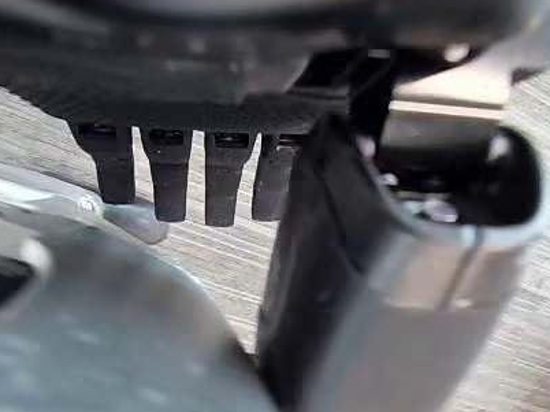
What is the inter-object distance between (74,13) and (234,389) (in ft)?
0.212

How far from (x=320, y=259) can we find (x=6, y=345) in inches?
1.99

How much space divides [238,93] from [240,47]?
1.2 cm

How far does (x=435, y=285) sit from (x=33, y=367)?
0.195 ft

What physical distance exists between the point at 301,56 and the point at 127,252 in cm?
7.8

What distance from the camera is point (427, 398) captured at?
7.5 cm

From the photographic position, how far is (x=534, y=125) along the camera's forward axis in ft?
2.792

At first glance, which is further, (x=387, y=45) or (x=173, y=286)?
(x=173, y=286)

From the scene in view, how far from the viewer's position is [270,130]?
0.099m

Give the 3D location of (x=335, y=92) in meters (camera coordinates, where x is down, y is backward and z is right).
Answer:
(-0.018, -0.069, 0.009)

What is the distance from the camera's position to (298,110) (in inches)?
3.11

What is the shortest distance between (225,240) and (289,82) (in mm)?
650

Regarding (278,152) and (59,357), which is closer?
(59,357)

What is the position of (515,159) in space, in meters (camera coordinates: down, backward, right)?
(-0.006, -0.065, 0.034)

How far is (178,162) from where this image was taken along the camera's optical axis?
14.3cm

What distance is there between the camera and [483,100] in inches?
2.45

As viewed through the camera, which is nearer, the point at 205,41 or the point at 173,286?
the point at 205,41

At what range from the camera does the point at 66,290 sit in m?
0.081

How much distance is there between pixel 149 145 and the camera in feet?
0.422

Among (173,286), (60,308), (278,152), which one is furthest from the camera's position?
(278,152)

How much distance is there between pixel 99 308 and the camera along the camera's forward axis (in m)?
0.079

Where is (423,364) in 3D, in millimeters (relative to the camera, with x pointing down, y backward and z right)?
(26, -69, 24)

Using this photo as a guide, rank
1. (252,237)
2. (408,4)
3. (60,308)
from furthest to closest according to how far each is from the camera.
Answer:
(252,237) → (60,308) → (408,4)
